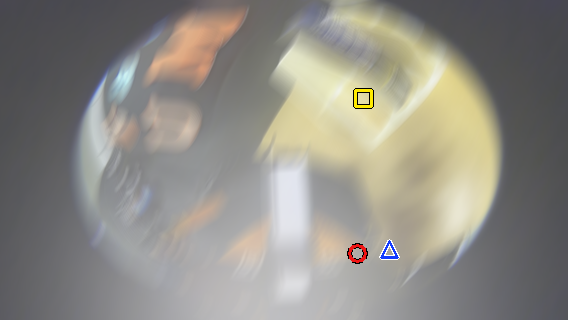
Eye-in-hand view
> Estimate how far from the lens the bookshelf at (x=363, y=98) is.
I'd estimate 25.5cm.
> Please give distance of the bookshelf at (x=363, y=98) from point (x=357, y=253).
Somewhere around 32.8cm.
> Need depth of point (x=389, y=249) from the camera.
I'd say 14.9cm.
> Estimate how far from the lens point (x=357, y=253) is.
Estimated at 6.4cm.
